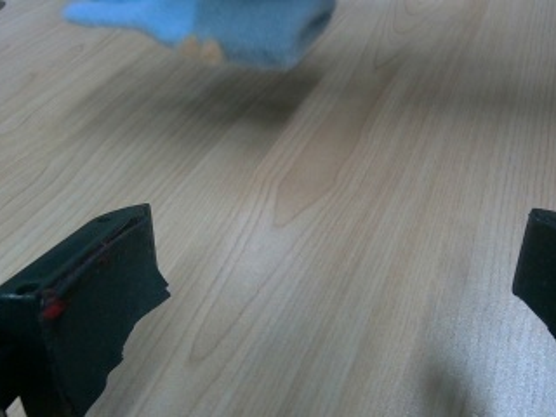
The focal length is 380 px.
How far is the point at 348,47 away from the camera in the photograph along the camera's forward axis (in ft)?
0.80

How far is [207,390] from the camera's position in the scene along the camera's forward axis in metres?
0.12

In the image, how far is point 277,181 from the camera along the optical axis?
172 millimetres

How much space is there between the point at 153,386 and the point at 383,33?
24.3 cm

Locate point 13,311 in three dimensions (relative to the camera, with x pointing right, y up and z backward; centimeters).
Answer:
(-3.9, -1.5, -5.7)

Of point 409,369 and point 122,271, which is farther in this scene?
point 409,369

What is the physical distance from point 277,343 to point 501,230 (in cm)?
9.5

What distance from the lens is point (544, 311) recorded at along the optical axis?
7.8 cm

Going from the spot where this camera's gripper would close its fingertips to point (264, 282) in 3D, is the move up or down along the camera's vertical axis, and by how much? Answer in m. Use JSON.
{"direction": "down", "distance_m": 0.020}

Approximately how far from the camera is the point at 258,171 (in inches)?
7.03

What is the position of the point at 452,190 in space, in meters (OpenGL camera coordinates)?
(0.074, 0.008, -0.156)

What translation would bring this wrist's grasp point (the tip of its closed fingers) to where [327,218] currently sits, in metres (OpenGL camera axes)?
(0.004, 0.004, -0.042)

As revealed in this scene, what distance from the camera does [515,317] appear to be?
11.8 centimetres

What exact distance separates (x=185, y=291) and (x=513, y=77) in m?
0.20

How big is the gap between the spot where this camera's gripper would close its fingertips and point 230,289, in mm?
49

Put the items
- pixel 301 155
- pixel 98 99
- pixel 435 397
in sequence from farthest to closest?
pixel 98 99 → pixel 301 155 → pixel 435 397

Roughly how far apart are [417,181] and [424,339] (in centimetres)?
7.1

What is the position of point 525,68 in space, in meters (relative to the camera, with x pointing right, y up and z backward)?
(0.142, 0.080, -0.206)

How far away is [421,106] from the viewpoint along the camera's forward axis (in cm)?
19.5

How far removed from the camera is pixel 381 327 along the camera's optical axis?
0.12 meters

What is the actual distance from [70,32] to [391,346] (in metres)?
0.34

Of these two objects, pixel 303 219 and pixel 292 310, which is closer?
pixel 292 310

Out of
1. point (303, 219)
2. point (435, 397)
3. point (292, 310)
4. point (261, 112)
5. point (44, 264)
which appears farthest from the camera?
point (261, 112)

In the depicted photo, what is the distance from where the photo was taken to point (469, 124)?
181mm

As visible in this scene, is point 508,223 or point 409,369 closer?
point 409,369

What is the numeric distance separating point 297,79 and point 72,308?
19.4 centimetres

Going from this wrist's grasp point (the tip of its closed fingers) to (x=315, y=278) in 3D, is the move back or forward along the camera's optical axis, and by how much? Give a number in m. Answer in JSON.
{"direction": "forward", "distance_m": 0.025}
